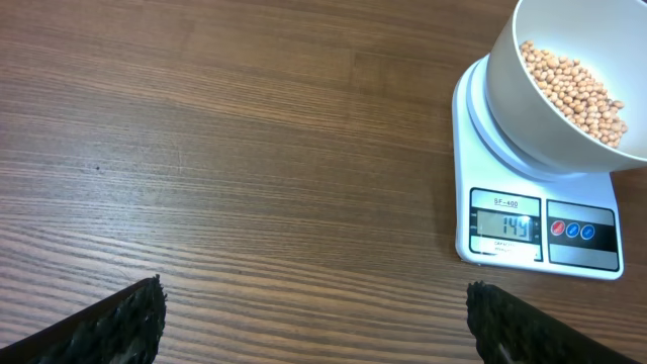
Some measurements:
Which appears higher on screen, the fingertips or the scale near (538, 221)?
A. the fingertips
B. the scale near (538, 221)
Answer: B
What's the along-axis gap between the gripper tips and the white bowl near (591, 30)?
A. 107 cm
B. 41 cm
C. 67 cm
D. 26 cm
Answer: D
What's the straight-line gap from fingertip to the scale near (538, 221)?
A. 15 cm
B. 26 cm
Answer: B
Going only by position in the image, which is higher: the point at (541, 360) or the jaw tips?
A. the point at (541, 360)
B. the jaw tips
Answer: B
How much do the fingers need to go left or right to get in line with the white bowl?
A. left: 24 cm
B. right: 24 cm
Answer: B
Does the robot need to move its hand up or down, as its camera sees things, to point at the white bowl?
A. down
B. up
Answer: B
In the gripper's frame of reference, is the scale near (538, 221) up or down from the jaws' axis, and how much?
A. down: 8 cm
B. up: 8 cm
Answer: A
